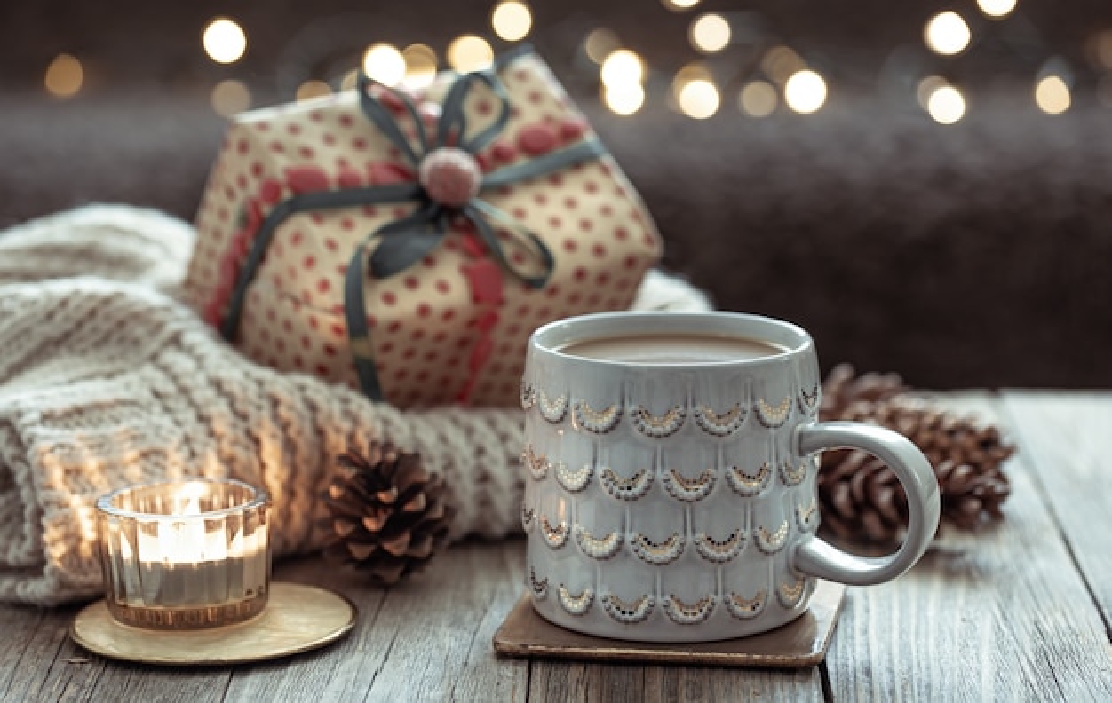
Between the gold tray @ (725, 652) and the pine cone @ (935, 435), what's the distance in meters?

0.179

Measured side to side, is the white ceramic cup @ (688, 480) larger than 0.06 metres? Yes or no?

Yes

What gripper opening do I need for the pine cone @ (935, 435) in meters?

0.065

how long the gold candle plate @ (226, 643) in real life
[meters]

0.085

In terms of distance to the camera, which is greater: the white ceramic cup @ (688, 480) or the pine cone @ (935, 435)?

pine cone

